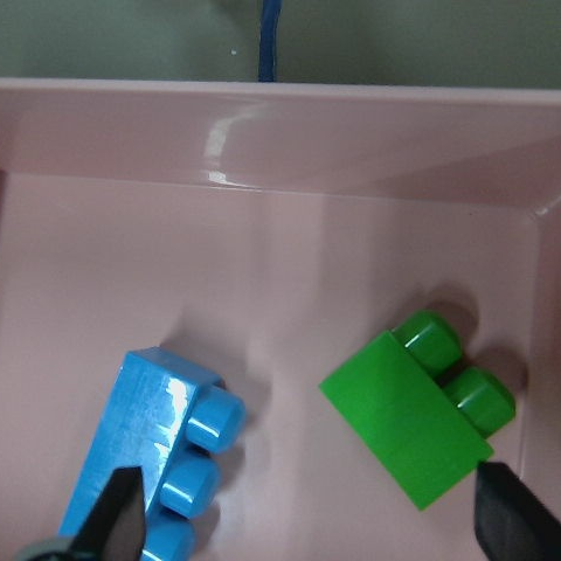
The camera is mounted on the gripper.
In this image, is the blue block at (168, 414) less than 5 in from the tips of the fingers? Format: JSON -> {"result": true}
